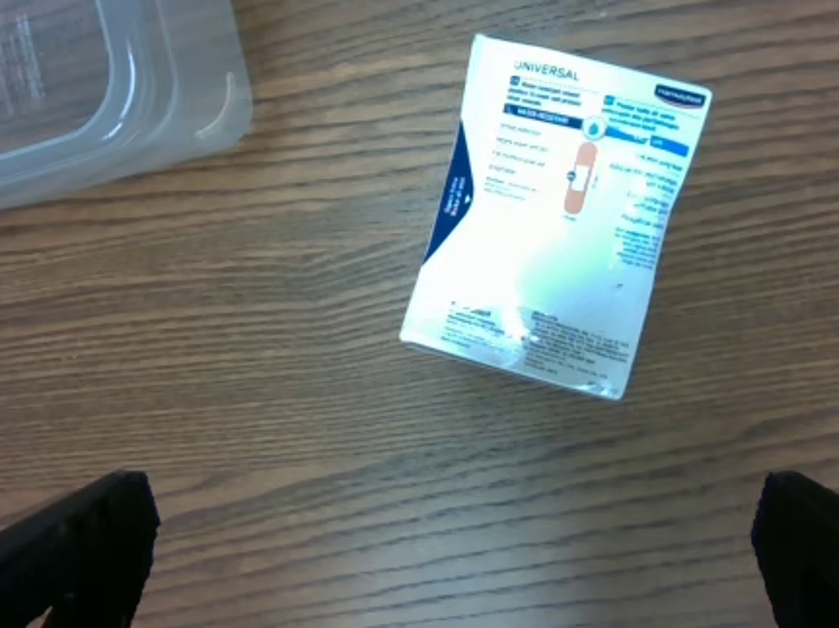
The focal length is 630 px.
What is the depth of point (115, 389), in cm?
28.4
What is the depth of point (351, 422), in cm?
27.0
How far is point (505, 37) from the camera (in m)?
0.243
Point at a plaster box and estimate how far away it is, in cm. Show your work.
Position in the image: (559, 220)
Edges: (516, 373), (594, 61)
Size in pixels = sqrt((594 - 516)^2 + (373 - 61)^2) = 322 px
Real size: about 10.6 cm
Depth = focal length * real size / size in pixels = 630 * 10.6 / 322 = 20.7 cm
